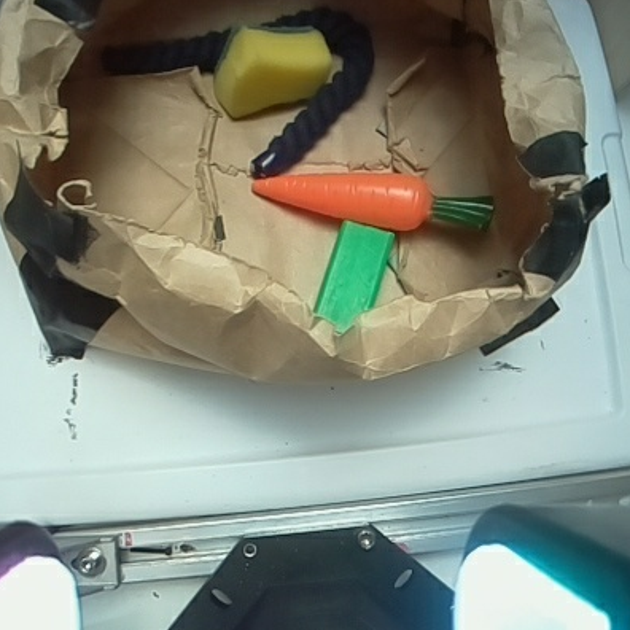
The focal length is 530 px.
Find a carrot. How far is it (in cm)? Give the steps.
Pixel: (385, 201)
Edges: (282, 202), (492, 202)
Apparent size = 492 - 282 = 210 px
Actual size: about 11.3 cm
Depth = focal length * actual size / apparent size = 530 * 11.3 / 210 = 28.5 cm
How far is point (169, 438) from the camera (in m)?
0.30
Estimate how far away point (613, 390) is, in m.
0.30
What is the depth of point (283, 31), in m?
0.29
